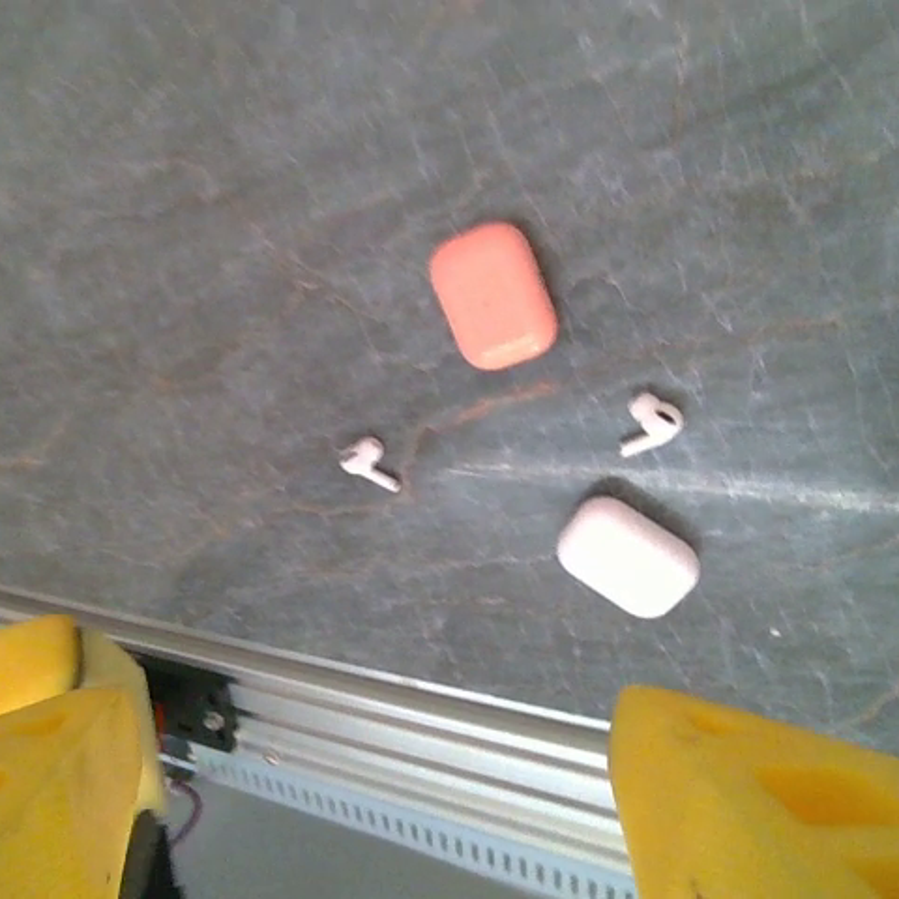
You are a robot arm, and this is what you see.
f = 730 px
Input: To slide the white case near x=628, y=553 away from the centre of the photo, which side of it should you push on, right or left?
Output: left
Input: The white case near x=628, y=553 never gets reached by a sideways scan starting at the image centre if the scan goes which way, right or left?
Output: left
